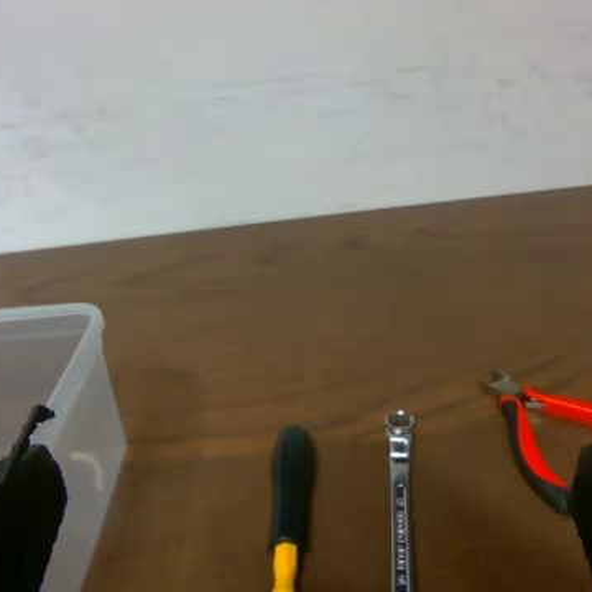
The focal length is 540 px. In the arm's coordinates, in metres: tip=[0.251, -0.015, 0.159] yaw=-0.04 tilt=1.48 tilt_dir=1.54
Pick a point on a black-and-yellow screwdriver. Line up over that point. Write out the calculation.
Black-and-yellow screwdriver: at (293, 466)
Going straight down, the gripper lands: below the image
Offset right in the image ≈ -0.029 m
Offset up in the image ≈ 0.148 m
Image right, in the arm's axes = (cos(yaw), sin(yaw)) = (cos(-0.04), sin(-0.04)) = (0.999, -0.040)
Image up, in the arm's axes = (-sin(yaw), cos(yaw)) = (0.040, 0.999)
Move = offset right * image right + offset up * image up = -0.029 * (0.999, -0.040) + 0.148 * (0.040, 0.999) = (-0.023, 0.149) m
Goal = tip + move = (0.251, -0.015) + (-0.023, 0.149) = (0.228, 0.134) m
Distance to move = sqrt((-0.023)^2 + 0.149^2) = 0.151 m
Lined up before the move (within 0.02 m)? 0.151 >= 0.02, so no
